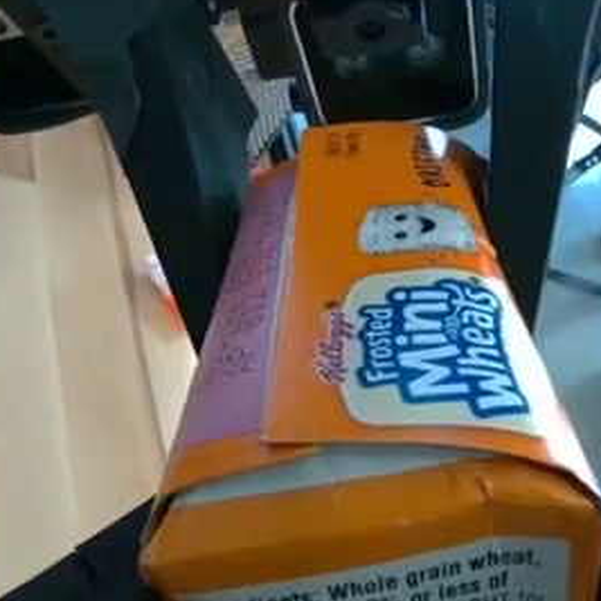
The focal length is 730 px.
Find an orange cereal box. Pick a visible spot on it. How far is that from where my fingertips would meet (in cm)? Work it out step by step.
Where the fingertips would meet: pixel (397, 493), depth ≈ 10.9 cm
Orange cereal box: pixel (379, 532), depth ≈ 6.6 cm
Forward = object depth − fingertip depth = 6.6 − 10.9 = -4.3 cm
Right of the fingertips ≈ -0.6 cm
Down from the fingertips ≈ -0.4 cm
Distance = √(forward² + right² + down²) = √((-4.3)² + (-0.6)² + (-0.4)²) = 4.4 cm
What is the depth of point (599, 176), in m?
3.557
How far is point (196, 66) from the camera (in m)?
0.115
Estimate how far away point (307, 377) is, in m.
0.076
